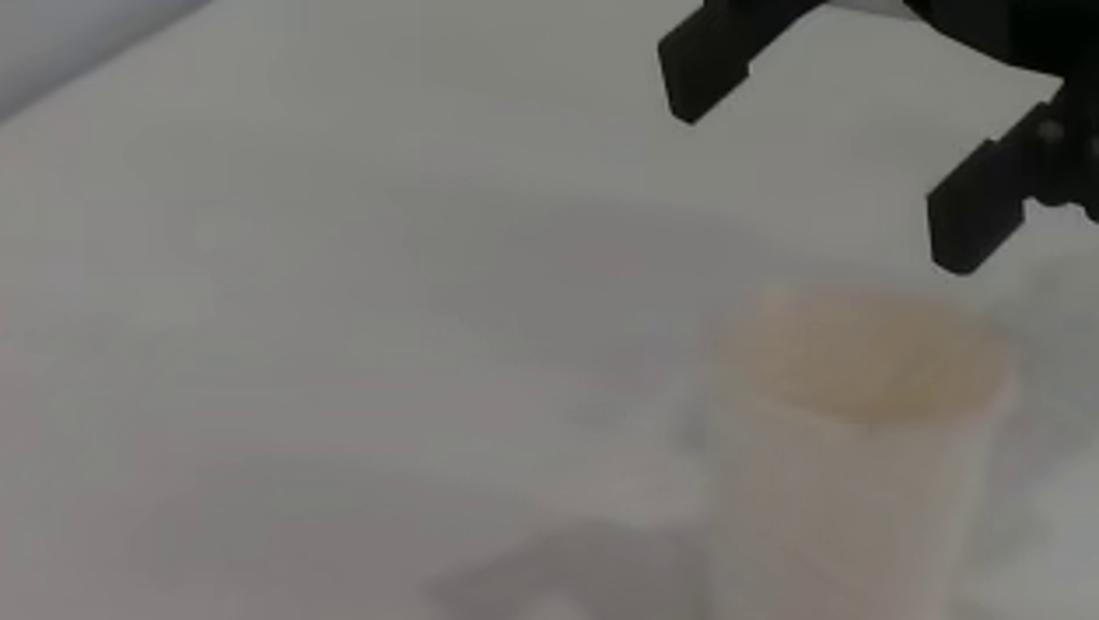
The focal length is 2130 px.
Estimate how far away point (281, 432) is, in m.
0.586
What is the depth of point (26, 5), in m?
0.788
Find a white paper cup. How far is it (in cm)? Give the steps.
Pixel: (827, 593)
Opposite edges: (712, 457), (967, 535)
Span in pixels = √((967 − 712)² + (535 − 457)²) = 267 px
Real span ≈ 6.1 cm
Distance from the camera = focal length × real span / span in pixels = 2130 × 6.1 / 267 = 48.7 cm
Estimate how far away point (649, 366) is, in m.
0.644
